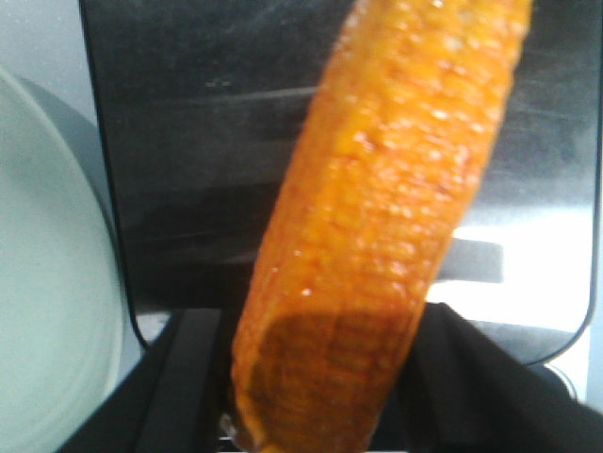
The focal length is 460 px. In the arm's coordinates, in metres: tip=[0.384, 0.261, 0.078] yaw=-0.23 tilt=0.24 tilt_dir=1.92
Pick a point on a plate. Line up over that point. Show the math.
Plate: pixel (63, 318)
Spot straight below the gripper: (310, 343)
Error right in the picture ≈ -0.100 m
Error up in the picture ≈ -0.014 m, ignoring height (the point only appears above the landing spot because of the viewpoint)
Picture right, in the arm's axes = (cos(yaw), sin(yaw)) = (cos(-0.23), sin(-0.23)) = (0.974, -0.228)
Picture up, in the arm's axes = (-sin(yaw), cos(yaw)) = (0.228, 0.974)
Move = error right * picture right + error up * picture up = -0.100 * (0.974, -0.228) + (-0.014) * (0.228, 0.974) = (-0.101, 0.009) m
New position = tip + move = (0.384, 0.261) + (-0.101, 0.009) = (0.283, 0.270) m
Distance to move = sqrt((-0.101)^2 + 0.009^2) = 0.101 m
Lined up before moving (within 0.02 m)? 0.101 >= 0.02, so no
